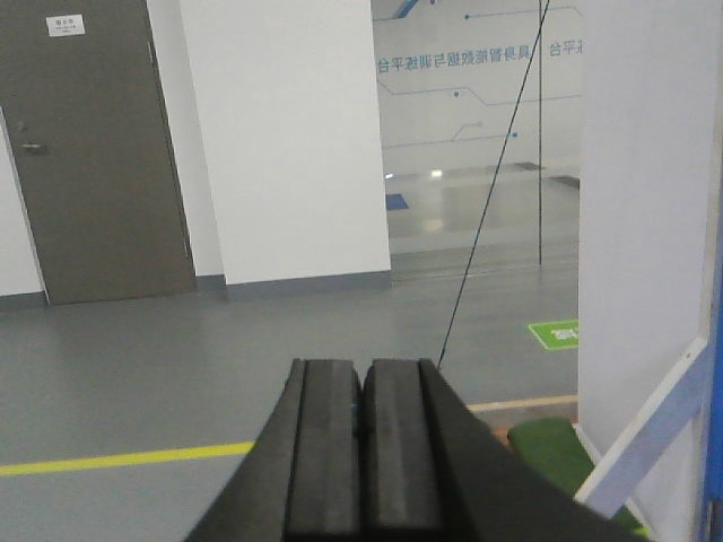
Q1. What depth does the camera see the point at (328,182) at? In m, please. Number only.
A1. 3.11

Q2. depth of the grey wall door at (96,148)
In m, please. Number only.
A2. 3.28

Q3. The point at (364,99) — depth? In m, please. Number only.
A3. 3.01

